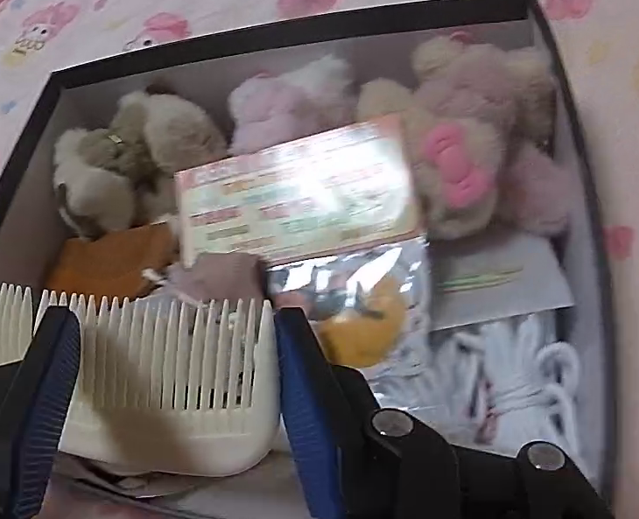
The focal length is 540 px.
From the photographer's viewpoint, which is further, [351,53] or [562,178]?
[351,53]

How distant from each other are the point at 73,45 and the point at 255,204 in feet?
1.17

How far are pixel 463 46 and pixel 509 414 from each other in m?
0.17

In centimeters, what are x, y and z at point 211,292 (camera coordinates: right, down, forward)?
(-4.4, 1.4, 21.7)

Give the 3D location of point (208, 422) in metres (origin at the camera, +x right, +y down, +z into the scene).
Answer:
(-0.025, 0.040, 0.126)

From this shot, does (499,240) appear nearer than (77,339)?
No

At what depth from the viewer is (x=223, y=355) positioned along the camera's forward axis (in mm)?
130

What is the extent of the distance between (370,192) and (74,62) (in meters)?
0.37

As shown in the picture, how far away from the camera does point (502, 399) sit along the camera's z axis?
19.8 cm

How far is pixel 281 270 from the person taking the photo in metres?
0.23

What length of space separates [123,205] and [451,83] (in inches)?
7.03

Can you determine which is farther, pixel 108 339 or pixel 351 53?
pixel 351 53

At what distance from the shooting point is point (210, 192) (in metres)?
0.24

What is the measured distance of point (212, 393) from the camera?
0.422 ft

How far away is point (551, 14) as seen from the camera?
306 mm

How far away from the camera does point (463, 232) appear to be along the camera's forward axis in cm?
22.3

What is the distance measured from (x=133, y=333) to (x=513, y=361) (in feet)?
0.47

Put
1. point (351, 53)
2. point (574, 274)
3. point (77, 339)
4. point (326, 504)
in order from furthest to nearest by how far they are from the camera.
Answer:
1. point (351, 53)
2. point (574, 274)
3. point (77, 339)
4. point (326, 504)

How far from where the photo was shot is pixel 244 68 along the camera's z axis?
285 mm

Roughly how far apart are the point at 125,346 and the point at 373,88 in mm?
159

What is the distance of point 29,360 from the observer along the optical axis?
0.09 m

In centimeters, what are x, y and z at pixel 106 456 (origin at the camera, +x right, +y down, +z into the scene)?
(-5.2, 5.3, 12.7)

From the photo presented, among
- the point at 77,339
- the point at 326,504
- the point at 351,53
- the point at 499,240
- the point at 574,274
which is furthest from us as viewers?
the point at 351,53
